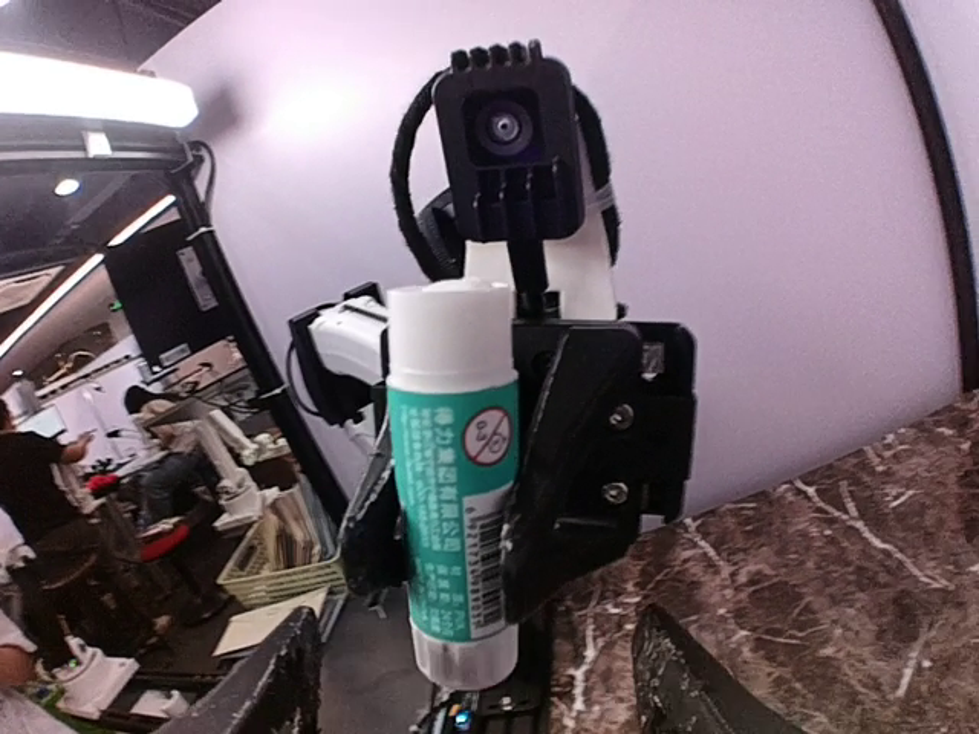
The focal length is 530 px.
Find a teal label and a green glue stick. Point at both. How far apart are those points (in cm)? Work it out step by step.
Teal label: pixel (453, 442), depth ~ 8.5 cm
Green glue stick: pixel (450, 340), depth ~ 8.3 cm
Gap across the image ~ 1.7 cm
Depth gap = 8.5 - 8.3 = 0.2 cm
Straight-line distance = sqrt(gap across the image**2 + depth gap**2) = sqrt(1.7**2 + 0.2**2) = 1.7 cm
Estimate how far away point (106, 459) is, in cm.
310.8
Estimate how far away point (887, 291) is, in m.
0.56
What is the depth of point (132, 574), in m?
2.59
